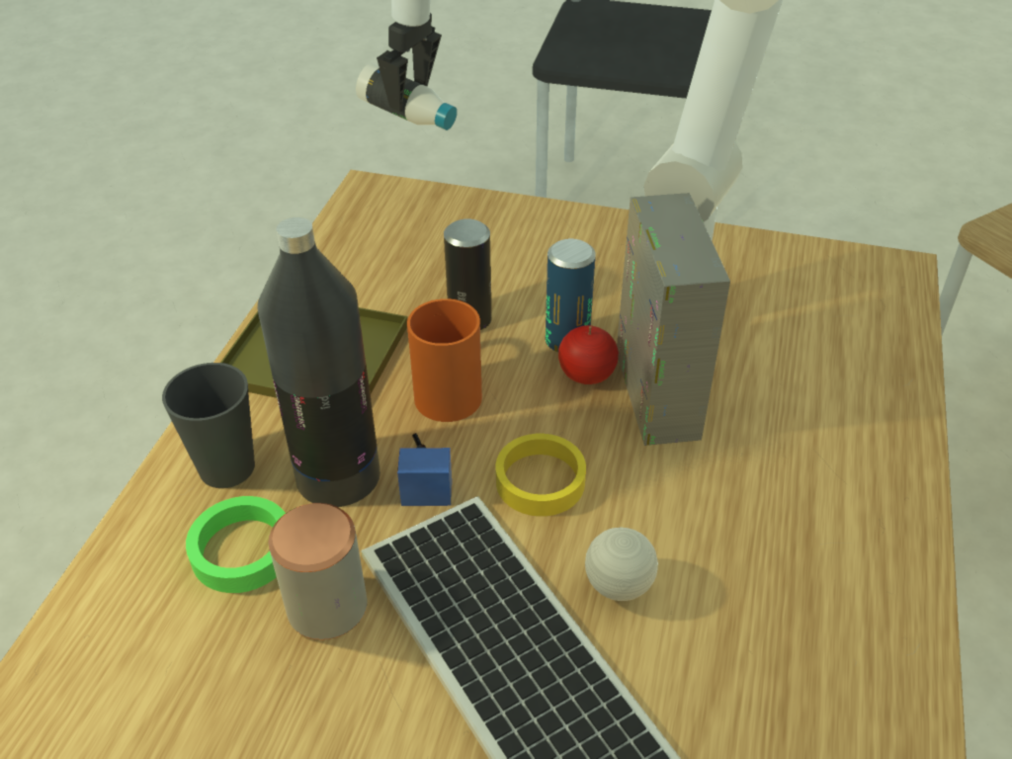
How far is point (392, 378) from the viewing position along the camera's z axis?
117.8cm

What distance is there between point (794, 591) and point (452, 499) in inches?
13.56

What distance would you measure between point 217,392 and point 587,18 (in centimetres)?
176.8

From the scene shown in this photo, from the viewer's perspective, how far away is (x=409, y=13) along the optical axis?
114.7cm

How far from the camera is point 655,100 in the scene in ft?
10.298

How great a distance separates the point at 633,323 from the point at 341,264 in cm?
43.6

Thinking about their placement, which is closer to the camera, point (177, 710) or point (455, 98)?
point (177, 710)

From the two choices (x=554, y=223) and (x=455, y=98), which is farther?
(x=455, y=98)

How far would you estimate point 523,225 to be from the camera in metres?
1.398

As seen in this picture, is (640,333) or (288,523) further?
(640,333)

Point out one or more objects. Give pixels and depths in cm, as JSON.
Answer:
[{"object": "can", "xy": [469, 266], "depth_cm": 116.1}]

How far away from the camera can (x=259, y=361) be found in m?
1.195

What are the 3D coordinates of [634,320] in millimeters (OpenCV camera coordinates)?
(137, -62, 1088)

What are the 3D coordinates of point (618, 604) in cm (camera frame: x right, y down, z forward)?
(10.4, 20.9, 95.2)

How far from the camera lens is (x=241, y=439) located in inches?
40.21

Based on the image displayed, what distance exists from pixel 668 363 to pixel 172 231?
6.416 feet

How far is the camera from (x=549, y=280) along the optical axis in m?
1.143

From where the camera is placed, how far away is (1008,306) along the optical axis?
94.63 inches
